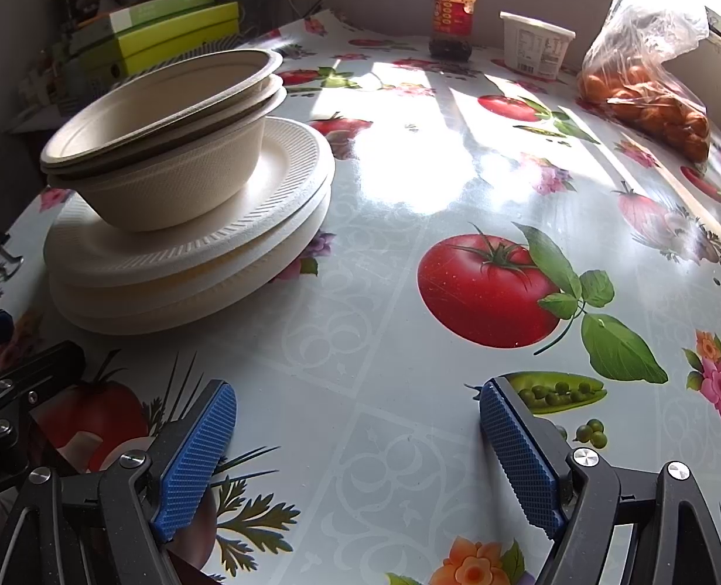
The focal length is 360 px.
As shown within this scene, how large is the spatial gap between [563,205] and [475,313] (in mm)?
115

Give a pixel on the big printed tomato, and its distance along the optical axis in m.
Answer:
(491, 288), 0.154 m

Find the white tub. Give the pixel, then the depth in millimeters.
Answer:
[535, 42], 371 millimeters

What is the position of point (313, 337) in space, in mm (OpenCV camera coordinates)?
(-18, 18, 139)

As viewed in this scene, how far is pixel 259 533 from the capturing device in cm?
9.0

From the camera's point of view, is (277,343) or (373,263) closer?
(277,343)

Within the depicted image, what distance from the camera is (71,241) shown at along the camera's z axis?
0.14 m

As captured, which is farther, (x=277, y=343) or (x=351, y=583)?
(x=277, y=343)

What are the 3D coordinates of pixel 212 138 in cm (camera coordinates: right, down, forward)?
(-5.4, -5.6, 11.6)

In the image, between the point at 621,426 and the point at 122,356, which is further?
the point at 122,356

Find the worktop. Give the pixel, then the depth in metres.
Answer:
[415, 171], 0.217 metres

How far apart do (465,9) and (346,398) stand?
525 mm

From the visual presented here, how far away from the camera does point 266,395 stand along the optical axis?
0.402 ft

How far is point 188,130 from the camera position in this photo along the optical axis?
0.11 meters

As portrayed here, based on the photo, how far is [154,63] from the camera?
0.40m

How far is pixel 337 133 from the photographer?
9.99 inches

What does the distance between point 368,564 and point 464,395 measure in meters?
0.07

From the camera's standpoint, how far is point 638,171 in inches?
9.46

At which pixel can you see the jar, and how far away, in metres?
[453,16], 0.383 metres

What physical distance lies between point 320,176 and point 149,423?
0.432 feet

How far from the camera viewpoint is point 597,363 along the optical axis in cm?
12.7
